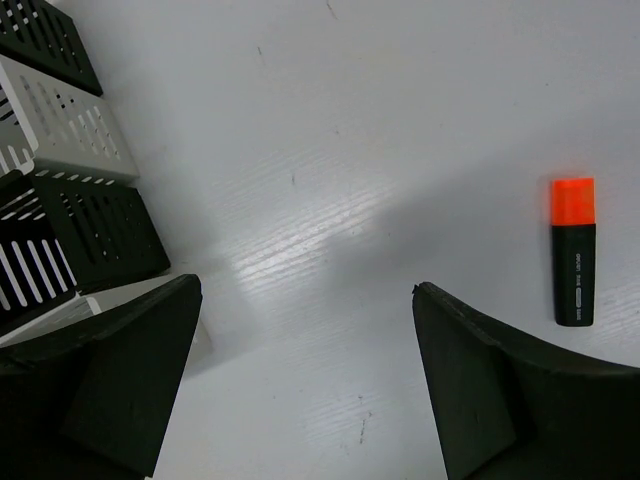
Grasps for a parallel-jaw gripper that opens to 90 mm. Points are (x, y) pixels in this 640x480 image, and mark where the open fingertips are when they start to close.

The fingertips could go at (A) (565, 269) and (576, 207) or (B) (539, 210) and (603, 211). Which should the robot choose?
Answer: B

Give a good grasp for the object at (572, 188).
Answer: [[535, 253], [606, 251]]

